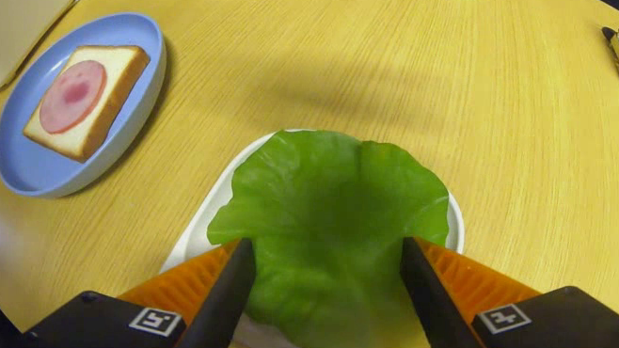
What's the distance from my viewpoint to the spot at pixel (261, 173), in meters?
0.169 meters or so.

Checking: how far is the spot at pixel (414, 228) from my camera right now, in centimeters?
Estimated at 15.0 centimeters.

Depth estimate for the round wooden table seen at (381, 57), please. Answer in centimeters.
It's about 21.9 centimeters away.

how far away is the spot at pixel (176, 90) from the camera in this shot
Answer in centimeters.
22.1 centimeters.

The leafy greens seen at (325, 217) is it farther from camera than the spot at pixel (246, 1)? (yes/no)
no

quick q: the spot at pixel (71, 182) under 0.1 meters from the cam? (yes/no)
no

